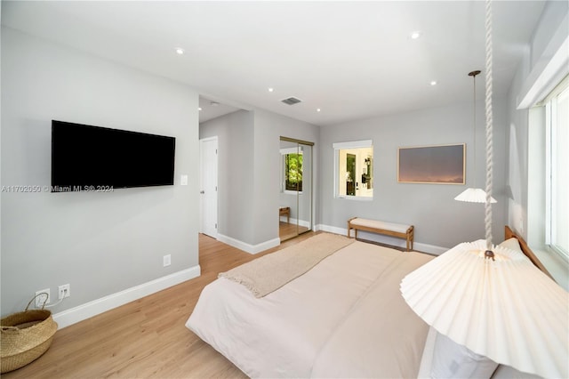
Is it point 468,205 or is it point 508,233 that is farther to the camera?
point 468,205

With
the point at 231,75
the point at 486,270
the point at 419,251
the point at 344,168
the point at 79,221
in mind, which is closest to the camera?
the point at 486,270

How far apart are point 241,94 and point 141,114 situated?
1.33 meters

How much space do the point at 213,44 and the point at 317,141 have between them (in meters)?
3.61

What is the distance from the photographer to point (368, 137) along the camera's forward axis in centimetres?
458

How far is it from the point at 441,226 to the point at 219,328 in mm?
3879

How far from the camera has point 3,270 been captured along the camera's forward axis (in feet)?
5.98

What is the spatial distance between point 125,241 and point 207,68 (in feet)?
6.93

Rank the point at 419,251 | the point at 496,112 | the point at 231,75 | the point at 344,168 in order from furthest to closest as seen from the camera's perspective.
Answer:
the point at 344,168, the point at 419,251, the point at 496,112, the point at 231,75

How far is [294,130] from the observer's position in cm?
469

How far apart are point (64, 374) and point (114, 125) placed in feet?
7.03

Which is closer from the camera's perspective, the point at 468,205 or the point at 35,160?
the point at 35,160

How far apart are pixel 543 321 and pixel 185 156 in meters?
3.17

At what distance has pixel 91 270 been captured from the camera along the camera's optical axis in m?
2.26

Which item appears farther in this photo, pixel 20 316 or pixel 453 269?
pixel 20 316

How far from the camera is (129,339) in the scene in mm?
1945

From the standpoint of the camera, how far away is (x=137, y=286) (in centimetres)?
257

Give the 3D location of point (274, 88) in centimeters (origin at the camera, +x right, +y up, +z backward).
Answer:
(-14, 137, -303)

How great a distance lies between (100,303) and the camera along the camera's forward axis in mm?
2295

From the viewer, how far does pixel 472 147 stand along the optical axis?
3572 millimetres

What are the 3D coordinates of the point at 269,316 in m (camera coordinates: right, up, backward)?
(-0.09, -0.80, -1.41)

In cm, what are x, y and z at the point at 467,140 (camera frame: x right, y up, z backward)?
(294, 79, -361)

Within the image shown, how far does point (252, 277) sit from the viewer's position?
6.06 ft
